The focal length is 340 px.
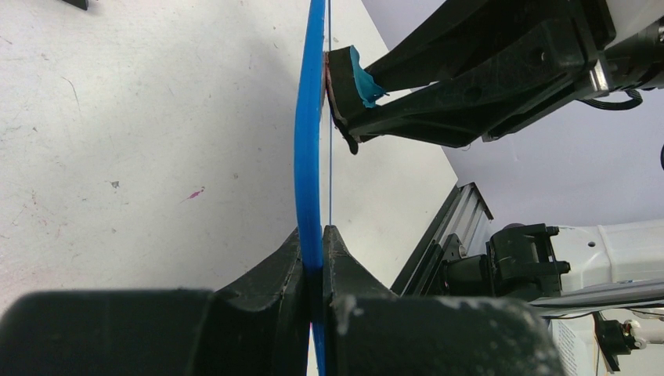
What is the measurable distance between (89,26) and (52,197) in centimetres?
13.6

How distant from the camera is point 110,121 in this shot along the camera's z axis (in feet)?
0.77

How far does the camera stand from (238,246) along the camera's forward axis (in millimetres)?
272

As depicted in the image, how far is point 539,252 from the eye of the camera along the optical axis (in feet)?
1.28

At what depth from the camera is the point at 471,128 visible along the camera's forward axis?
0.20 meters

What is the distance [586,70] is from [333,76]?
11.1cm

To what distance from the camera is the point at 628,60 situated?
169mm

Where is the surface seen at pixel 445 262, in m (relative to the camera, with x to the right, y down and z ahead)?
(0.169, 0.102, 0.496)

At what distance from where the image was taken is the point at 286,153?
0.35 m

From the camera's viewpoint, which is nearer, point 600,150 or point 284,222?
point 284,222

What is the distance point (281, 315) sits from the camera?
65mm

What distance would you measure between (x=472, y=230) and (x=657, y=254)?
0.987ft

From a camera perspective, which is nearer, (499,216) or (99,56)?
(99,56)

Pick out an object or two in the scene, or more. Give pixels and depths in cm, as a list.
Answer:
- blue eraser [364, 78]: 19.6 cm
- whiteboard [309, 157]: 7.9 cm

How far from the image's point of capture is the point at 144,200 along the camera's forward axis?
231 millimetres

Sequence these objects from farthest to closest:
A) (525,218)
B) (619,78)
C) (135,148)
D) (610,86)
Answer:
(525,218) → (135,148) → (619,78) → (610,86)

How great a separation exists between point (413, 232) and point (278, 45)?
30.3 centimetres

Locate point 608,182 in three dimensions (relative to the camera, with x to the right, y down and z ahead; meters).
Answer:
(0.496, -0.018, 0.595)
